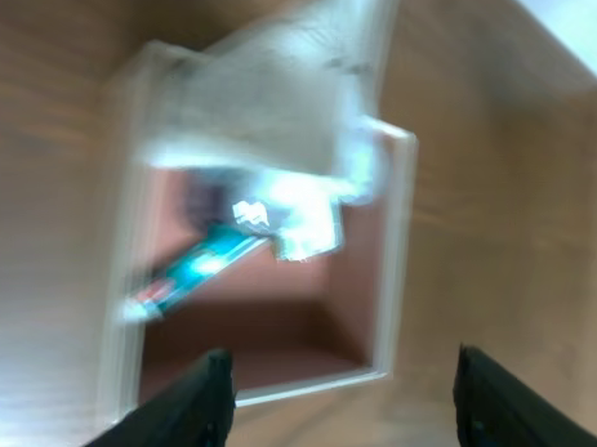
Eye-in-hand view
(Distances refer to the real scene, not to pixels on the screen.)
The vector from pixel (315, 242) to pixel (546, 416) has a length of 296 mm.
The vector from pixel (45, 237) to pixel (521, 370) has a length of 670 mm.
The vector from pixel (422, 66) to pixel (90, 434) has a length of 461 mm.
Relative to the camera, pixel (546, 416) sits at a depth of 59 mm.
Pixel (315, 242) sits 354 mm from the camera.
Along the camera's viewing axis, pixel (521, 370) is 639 mm out.
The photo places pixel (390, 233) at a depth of 320 mm.
